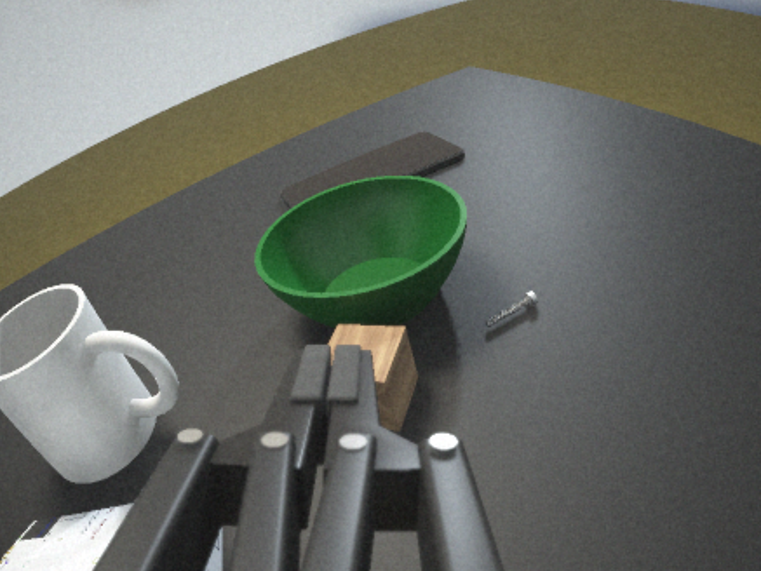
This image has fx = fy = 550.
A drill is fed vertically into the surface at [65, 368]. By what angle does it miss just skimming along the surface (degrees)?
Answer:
0°
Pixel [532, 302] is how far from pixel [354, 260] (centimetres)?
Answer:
12.1 centimeters
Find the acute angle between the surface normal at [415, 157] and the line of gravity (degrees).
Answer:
0°
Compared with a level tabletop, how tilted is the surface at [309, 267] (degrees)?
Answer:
57°
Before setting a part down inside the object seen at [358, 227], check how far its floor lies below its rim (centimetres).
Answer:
4.4 centimeters
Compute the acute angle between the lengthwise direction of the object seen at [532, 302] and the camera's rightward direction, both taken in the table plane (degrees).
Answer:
27°
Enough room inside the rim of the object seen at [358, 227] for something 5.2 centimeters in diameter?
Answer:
Yes
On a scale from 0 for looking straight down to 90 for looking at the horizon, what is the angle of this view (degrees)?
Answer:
54°
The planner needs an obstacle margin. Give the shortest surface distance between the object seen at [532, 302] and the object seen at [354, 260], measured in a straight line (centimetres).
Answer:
2.9 centimeters
